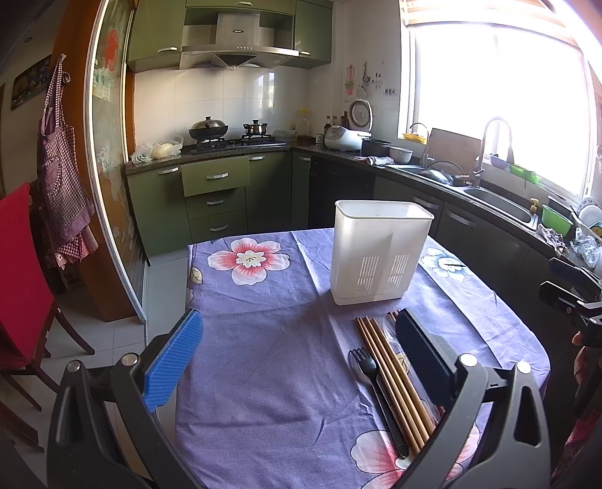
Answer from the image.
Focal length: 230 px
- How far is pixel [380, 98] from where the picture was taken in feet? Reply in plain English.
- Looking through the camera, pixel [380, 98] is about 4.8 feet away.
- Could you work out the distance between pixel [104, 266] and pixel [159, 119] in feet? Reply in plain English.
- Pixel [104, 266] and pixel [159, 119] sit about 4.5 feet from each other.
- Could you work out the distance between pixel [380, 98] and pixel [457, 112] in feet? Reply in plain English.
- Straight-line distance, pixel [380, 98] to pixel [457, 112]: 2.1 feet.
